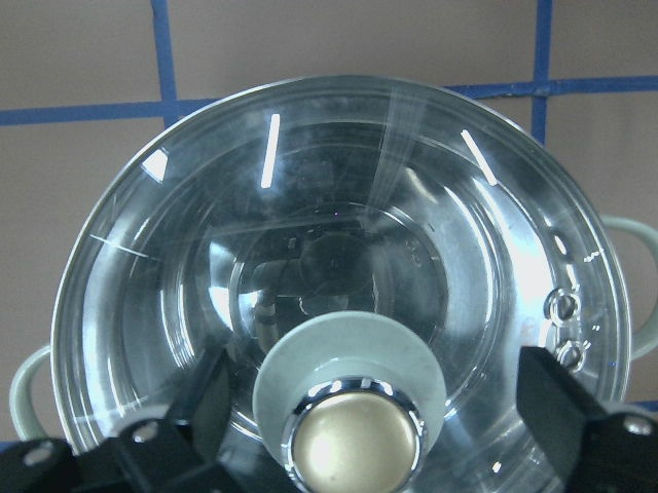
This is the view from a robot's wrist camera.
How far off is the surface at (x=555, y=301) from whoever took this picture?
~216 millimetres.
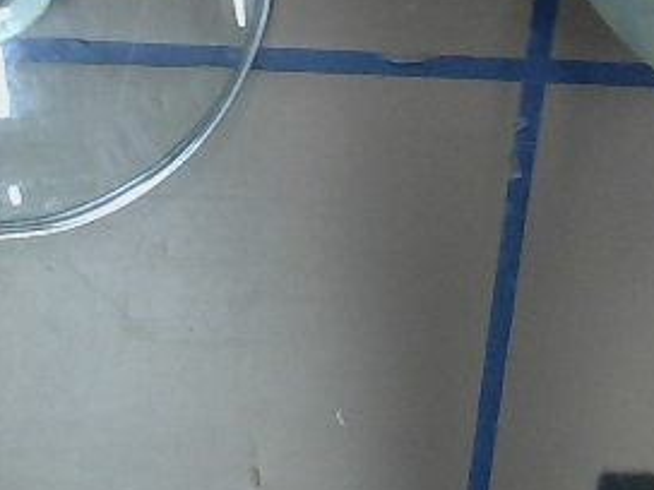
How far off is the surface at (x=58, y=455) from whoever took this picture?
~524 millimetres.
